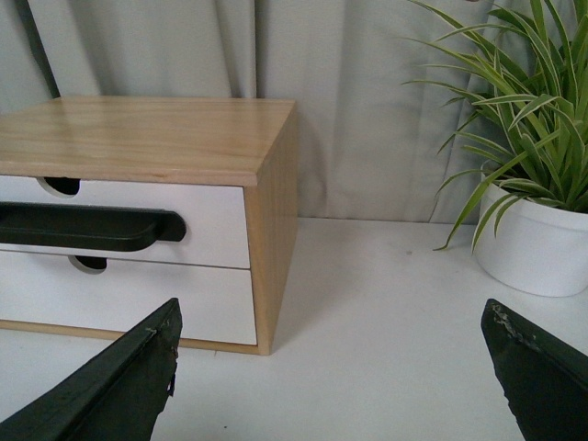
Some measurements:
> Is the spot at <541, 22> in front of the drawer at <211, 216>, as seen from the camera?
no
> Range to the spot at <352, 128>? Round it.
22 inches
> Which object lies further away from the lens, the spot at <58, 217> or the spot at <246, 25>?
the spot at <246, 25>
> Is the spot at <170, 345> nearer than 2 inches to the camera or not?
no
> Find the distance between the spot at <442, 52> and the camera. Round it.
19 inches
